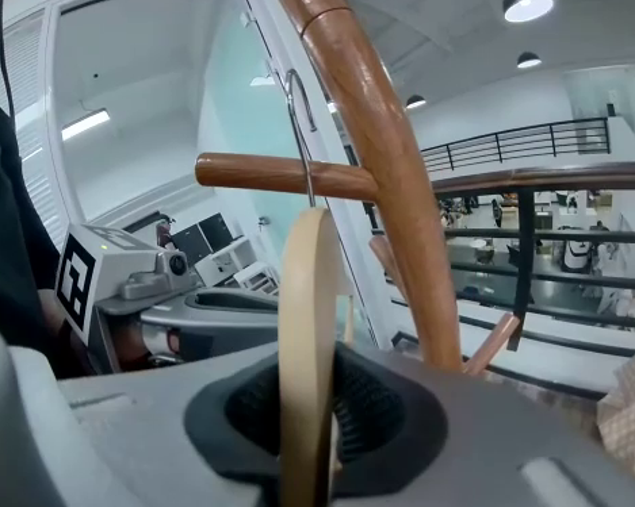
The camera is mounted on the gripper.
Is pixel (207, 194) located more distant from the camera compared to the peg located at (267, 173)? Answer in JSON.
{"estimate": true}
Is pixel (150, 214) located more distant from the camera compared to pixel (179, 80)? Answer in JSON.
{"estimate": true}
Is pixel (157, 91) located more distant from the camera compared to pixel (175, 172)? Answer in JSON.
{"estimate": false}
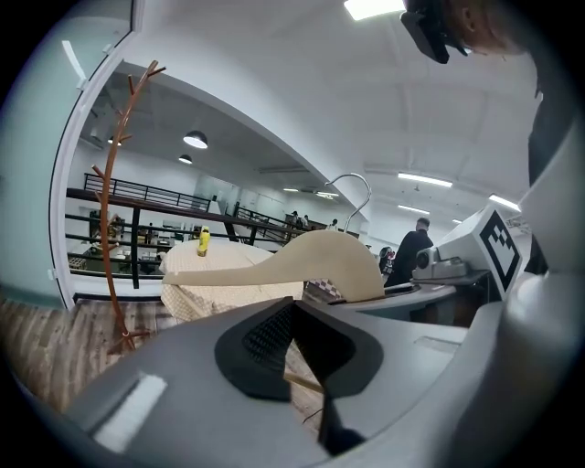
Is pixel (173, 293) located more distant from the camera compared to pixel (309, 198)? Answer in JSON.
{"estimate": false}
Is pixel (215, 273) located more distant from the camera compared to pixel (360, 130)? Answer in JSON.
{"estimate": false}
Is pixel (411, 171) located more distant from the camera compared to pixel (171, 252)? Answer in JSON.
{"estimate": true}
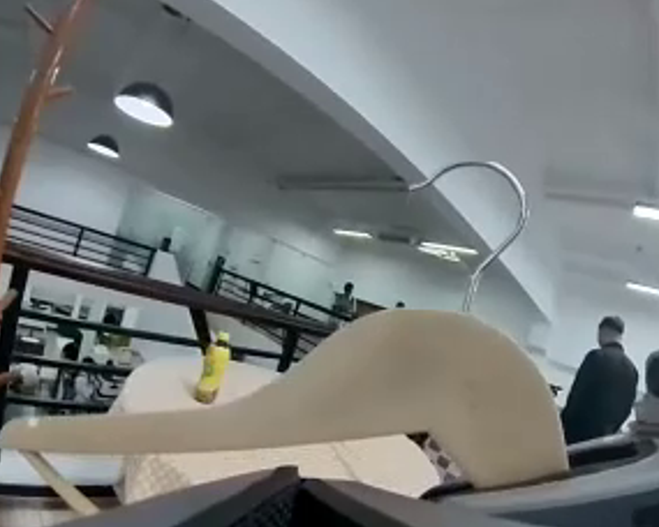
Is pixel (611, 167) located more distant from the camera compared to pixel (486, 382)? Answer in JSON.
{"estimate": true}
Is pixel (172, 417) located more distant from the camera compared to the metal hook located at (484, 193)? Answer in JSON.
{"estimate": false}
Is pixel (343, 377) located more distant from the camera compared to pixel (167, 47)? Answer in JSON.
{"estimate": false}
